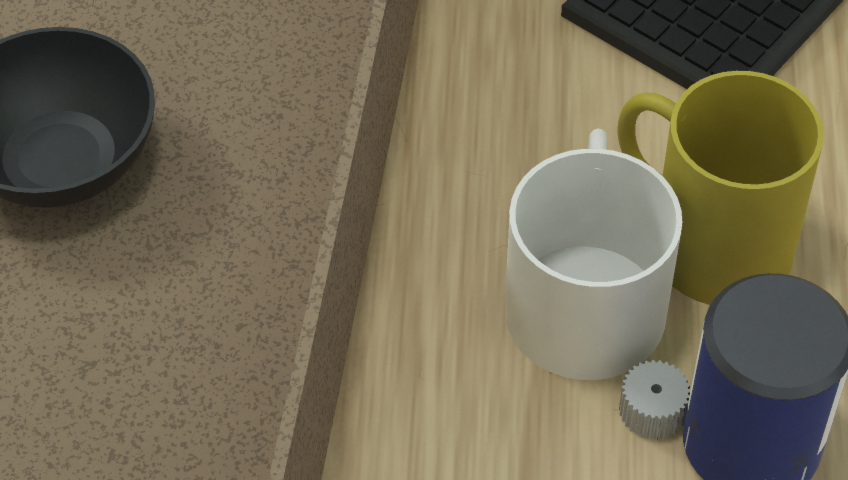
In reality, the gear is 3.5 cm wide.
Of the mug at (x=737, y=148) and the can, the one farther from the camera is the mug.
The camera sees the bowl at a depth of 118.7 cm.
